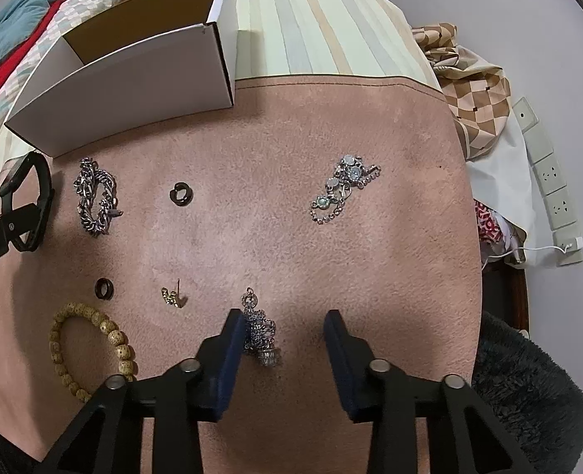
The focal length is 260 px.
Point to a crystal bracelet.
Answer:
(341, 186)

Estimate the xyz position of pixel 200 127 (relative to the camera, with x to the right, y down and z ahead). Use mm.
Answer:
(-60, -74, 153)

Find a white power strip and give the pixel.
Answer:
[548, 181]

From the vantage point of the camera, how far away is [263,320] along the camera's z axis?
0.125 meters

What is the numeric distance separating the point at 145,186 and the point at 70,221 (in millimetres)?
71

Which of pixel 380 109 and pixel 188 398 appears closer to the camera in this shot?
pixel 188 398

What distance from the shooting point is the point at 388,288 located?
131 millimetres

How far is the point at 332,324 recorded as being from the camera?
4.08 inches

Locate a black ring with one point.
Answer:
(180,193)

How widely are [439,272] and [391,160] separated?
0.076m

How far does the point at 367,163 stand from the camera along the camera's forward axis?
149mm

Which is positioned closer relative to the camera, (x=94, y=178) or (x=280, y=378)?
(x=280, y=378)

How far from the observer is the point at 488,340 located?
20.1 cm

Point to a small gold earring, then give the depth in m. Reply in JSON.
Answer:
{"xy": [172, 295], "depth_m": 0.126}

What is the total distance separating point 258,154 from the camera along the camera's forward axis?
148 millimetres

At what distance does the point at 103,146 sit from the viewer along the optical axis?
15.0 cm

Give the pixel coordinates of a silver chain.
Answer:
(97, 197)

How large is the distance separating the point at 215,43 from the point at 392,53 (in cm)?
17.1

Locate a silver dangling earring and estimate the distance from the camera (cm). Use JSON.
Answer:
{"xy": [259, 328], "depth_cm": 12.4}

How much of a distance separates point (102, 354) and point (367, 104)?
0.802 feet

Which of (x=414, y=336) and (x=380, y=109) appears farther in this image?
(x=380, y=109)

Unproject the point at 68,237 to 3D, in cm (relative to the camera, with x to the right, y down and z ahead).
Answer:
(-15.9, -0.2, 13.2)

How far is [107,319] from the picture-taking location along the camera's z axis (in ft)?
0.393
